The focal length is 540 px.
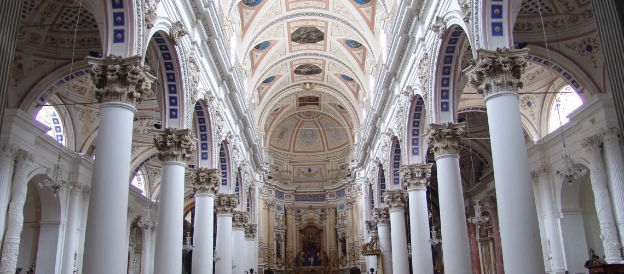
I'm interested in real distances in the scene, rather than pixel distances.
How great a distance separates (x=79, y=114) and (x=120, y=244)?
1250 cm

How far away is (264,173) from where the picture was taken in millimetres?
35344

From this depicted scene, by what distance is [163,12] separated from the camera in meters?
12.3

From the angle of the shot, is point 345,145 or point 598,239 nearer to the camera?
point 598,239

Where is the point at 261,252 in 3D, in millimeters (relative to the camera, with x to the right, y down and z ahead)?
(-3235, 7479, 34719)

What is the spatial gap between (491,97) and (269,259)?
28.7 meters

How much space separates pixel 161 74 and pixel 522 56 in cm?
857

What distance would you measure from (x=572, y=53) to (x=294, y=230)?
92.7ft

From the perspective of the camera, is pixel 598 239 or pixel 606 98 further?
pixel 598 239

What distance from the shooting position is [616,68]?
5.43 m

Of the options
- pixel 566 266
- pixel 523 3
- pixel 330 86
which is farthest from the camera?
pixel 330 86

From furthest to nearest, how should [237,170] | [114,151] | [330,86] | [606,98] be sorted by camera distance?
[330,86] → [237,170] → [606,98] → [114,151]

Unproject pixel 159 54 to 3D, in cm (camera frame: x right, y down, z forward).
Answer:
(-377, -204, 1329)

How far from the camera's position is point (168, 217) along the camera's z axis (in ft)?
42.8

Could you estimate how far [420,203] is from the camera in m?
17.2

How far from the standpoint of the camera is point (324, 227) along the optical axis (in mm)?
40375

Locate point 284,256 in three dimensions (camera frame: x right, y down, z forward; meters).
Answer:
(-2.01, 8.65, 39.03)

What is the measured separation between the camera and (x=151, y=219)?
30234 mm

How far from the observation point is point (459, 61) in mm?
14344

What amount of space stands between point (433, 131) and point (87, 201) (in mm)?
12802

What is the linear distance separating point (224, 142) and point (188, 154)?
22.7 feet

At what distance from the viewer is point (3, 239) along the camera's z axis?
47.6ft

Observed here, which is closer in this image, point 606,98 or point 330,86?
point 606,98
